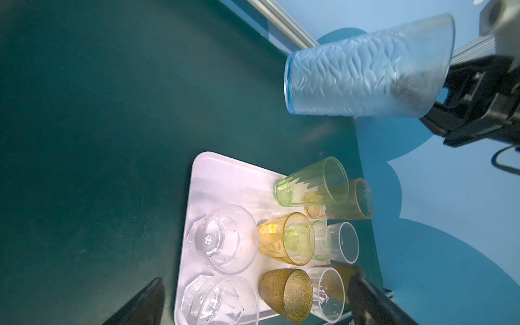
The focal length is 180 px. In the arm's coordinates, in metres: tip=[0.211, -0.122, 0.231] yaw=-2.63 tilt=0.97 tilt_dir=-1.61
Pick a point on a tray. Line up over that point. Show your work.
Tray: at (228, 181)
Going straight down, the gripper lands at: (160, 258)
Offset right in the picture ~ 0.100 m
Offset up in the picture ~ 0.124 m
Picture right, in the arm's axes = (cos(yaw), sin(yaw)) = (cos(-2.63), sin(-2.63)) = (-0.872, -0.490)
Picture up, in the arm's axes = (-sin(yaw), cos(yaw)) = (0.490, -0.872)
Move = offset right * picture right + offset up * picture up = 0.100 * (-0.872, -0.490) + 0.124 * (0.490, -0.872) = (-0.026, -0.157) m
New position = tip + move = (0.211, -0.122) + (-0.026, -0.157) = (0.185, -0.279) m
Length of the move = sqrt((-0.026)**2 + (-0.157)**2) = 0.159 m
Lined up to begin with (within 0.02 m)? 0.159 >= 0.02, so no
